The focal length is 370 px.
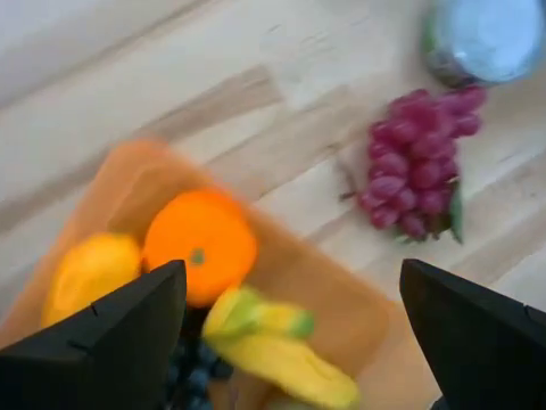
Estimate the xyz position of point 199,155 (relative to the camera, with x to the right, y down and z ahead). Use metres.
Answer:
(-0.053, -0.036, 0.266)

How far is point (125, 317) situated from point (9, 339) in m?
0.252

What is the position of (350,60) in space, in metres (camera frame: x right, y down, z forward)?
(0.059, -0.109, 0.281)

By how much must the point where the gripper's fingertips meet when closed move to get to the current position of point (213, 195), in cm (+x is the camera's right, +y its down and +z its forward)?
(-4.5, -2.6, 12.6)

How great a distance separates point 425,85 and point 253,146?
14.7 centimetres

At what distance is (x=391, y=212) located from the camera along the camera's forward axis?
0.265 meters

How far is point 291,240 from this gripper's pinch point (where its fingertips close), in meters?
0.174

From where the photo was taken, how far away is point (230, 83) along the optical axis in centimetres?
26.6

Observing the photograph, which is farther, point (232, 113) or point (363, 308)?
point (363, 308)

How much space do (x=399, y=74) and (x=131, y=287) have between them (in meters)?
0.272

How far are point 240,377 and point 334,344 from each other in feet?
0.260

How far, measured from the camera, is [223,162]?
0.270m

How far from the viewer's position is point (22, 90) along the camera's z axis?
0.241 m

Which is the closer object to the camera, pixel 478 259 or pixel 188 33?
pixel 188 33

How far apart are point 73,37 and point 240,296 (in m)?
0.207

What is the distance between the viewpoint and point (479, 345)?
7.6cm

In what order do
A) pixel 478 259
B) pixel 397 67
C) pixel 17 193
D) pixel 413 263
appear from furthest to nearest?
1. pixel 478 259
2. pixel 397 67
3. pixel 17 193
4. pixel 413 263

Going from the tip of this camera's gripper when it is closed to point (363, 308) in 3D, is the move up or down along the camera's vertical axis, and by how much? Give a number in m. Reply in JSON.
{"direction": "down", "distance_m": 0.063}

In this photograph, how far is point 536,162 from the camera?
0.318 metres

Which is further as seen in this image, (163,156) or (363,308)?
(363,308)

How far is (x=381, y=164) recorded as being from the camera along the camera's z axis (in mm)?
255

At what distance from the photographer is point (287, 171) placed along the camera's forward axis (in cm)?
27.9

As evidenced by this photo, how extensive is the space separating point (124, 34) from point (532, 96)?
32.7cm

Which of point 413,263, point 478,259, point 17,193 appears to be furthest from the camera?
point 478,259

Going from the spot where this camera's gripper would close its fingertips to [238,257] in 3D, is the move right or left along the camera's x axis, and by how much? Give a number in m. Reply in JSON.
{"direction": "left", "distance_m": 0.028}

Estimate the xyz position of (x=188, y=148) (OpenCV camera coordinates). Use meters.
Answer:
(-0.061, -0.040, 0.264)

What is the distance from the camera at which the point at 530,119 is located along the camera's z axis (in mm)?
314
